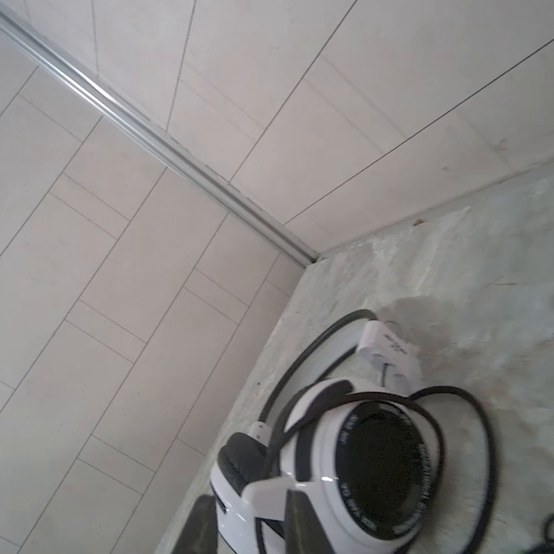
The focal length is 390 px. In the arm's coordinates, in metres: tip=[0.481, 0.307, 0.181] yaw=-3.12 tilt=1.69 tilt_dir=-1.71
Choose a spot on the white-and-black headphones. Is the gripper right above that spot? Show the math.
White-and-black headphones: pixel (363, 477)
Spot straight below the gripper: below the picture
Offset right in the picture ~ -0.016 m
Offset up in the picture ~ 0.095 m
Picture right, in the arm's axes = (cos(yaw), sin(yaw)) = (cos(-3.12), sin(-3.12)) = (-1.000, -0.022)
Picture up, in the arm's axes = (-sin(yaw), cos(yaw)) = (0.022, -1.000)
Move = offset right * picture right + offset up * picture up = -0.016 * (-1.000, -0.022) + 0.095 * (0.022, -1.000) = (0.018, -0.095) m
Target = tip + move = (0.481, 0.307) + (0.018, -0.095) = (0.499, 0.212) m
Distance to move = sqrt(0.018**2 + (-0.095)**2) = 0.097 m
Lined up (within 0.02 m)? 0.097 >= 0.02, so no
